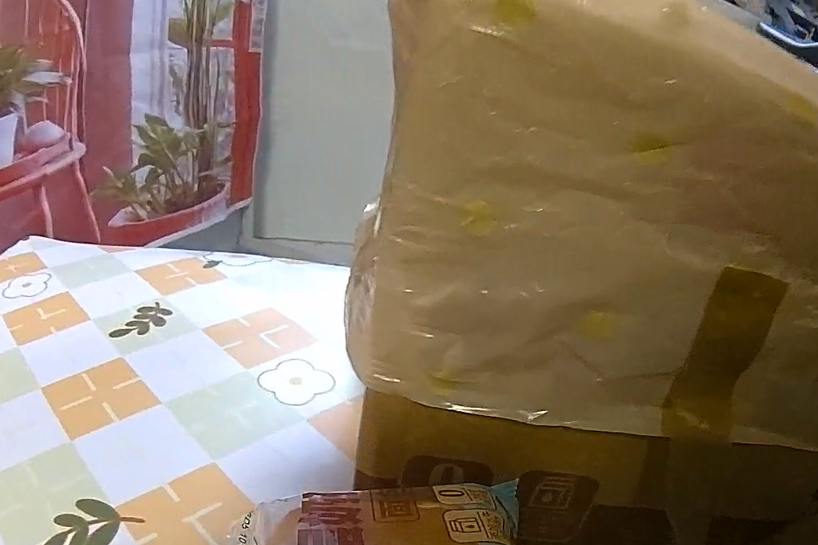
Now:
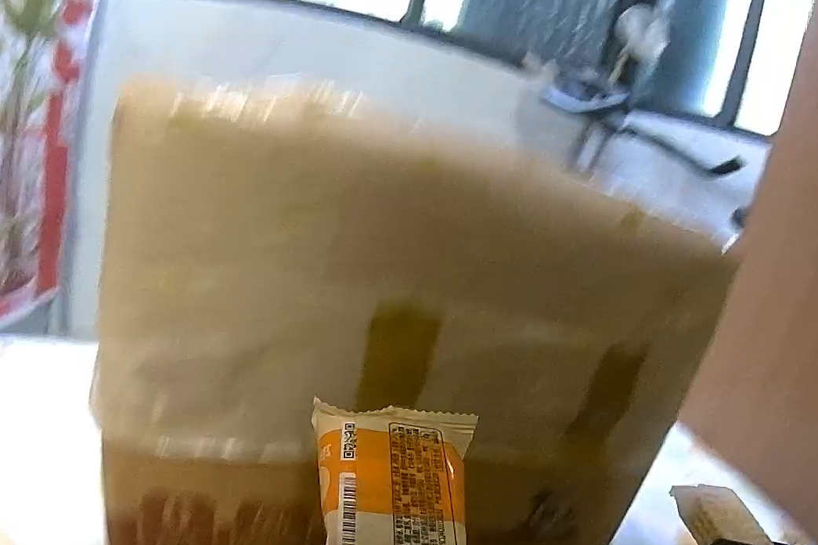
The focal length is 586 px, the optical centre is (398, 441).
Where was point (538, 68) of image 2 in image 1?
[745, 0]
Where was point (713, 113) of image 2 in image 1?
out of view
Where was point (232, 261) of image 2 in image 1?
[564, 192]
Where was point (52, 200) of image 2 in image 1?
[244, 109]
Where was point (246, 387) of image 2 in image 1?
[559, 345]
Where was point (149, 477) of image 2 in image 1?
[418, 437]
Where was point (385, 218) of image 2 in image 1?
[746, 165]
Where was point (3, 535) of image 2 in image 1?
[218, 483]
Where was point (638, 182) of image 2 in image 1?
out of view
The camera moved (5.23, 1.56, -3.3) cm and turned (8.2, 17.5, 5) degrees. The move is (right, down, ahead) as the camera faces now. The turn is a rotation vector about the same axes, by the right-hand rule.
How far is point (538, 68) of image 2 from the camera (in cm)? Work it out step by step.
Same point in image 1: (745, 0)
Lens distortion: too large to triangulate
Estimated depth ≈ 152.6 cm
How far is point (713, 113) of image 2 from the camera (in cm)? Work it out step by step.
Same point in image 1: out of view, so can't triangulate
Estimated depth ≈ 135.8 cm
